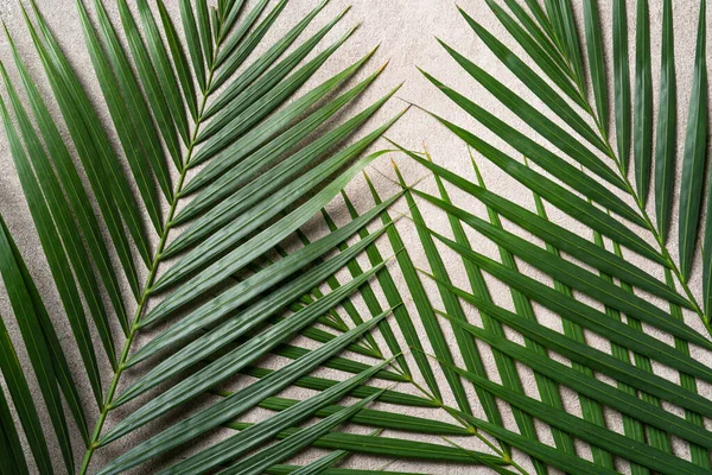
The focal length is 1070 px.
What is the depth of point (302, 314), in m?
0.824
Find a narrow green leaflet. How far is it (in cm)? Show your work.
Location: (87, 164)
Endpoints: (27, 19), (137, 295)
Span in the image = √((137 - 27)² + (295 - 19)²) = 297 px
Physical span ≈ 23.1 cm
Depth = focal length · physical span / span in the image = 1070 · 23.1 / 297 = 83.2 cm
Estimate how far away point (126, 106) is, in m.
0.853
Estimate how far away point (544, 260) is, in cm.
81.4
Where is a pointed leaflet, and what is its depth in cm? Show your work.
Location: (498, 330)
Endpoints: (427, 157), (541, 468)
Span in the image = √((541 - 427)² + (468 - 157)²) = 331 px
Physical span ≈ 25.9 cm
Depth = focal length · physical span / span in the image = 1070 · 25.9 / 331 = 83.7 cm
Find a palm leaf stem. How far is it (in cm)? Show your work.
Location: (151, 279)
Endpoints: (83, 472), (218, 44)
Span in the image = √((218 - 83)² + (472 - 44)²) = 449 px
Physical span ≈ 35.6 cm
Depth = focal length · physical span / span in the image = 1070 · 35.6 / 449 = 84.8 cm
